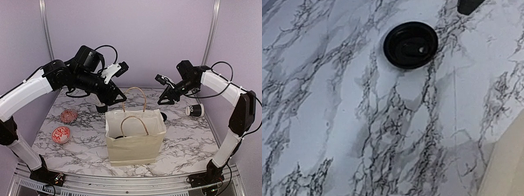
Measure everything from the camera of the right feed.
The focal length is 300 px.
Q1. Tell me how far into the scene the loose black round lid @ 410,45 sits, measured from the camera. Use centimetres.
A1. Roughly 49.6 centimetres from the viewpoint.

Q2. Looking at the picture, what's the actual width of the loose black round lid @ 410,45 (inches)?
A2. I'd say 3.5 inches.

